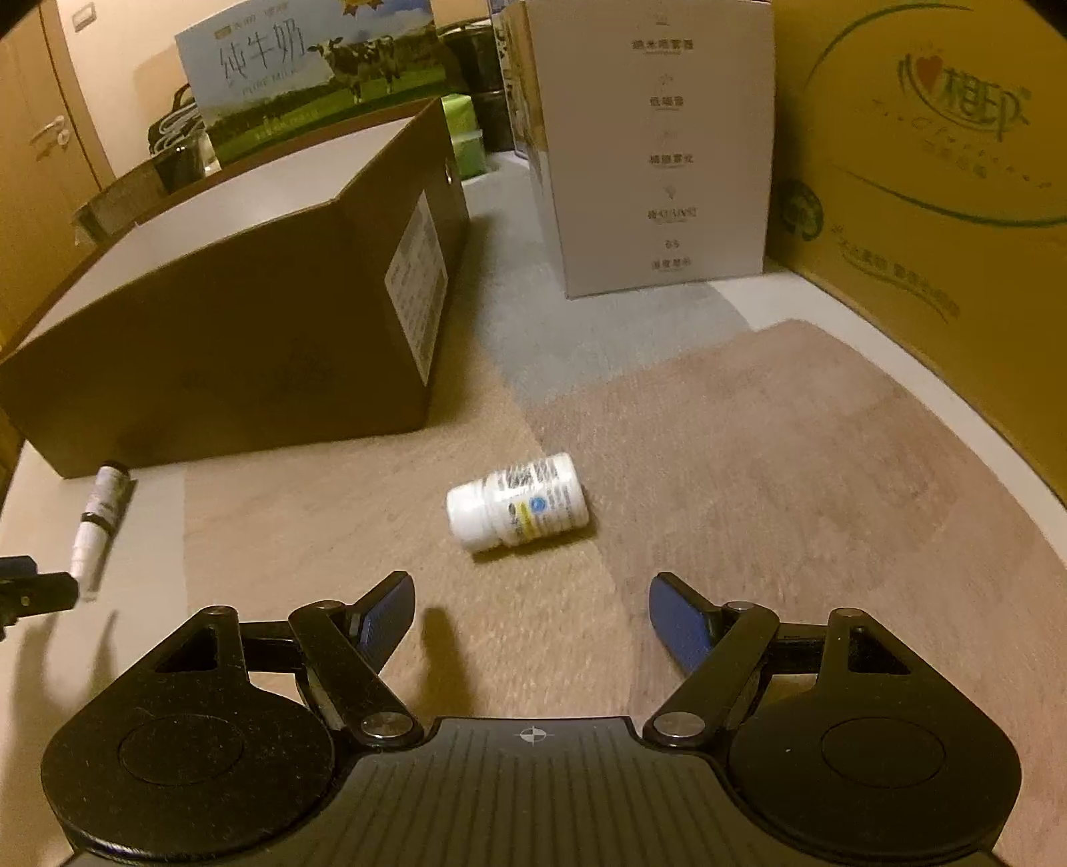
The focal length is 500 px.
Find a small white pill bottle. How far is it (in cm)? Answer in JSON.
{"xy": [531, 501], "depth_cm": 17.1}
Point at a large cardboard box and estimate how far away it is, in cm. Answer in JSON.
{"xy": [887, 200], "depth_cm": 18.7}
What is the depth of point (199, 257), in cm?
15.4
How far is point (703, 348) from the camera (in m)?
0.25
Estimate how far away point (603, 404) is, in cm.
23.0
